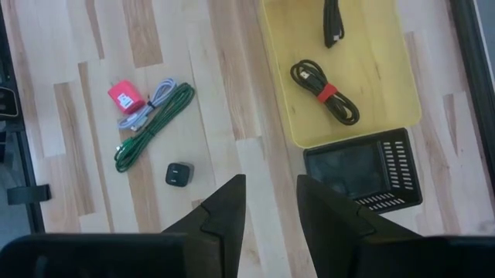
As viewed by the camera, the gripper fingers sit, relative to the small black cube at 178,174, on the right.
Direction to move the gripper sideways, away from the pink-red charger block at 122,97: right.
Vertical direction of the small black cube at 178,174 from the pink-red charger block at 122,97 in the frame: down
